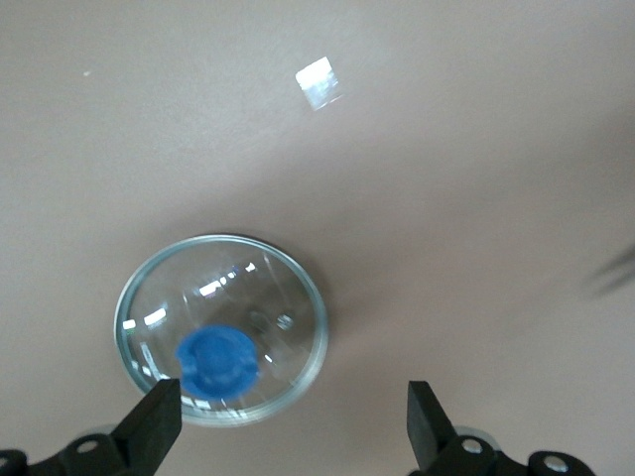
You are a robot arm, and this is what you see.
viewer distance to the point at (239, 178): 29.7 cm
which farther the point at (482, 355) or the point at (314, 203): The point at (482, 355)
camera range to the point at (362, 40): 28.4 cm
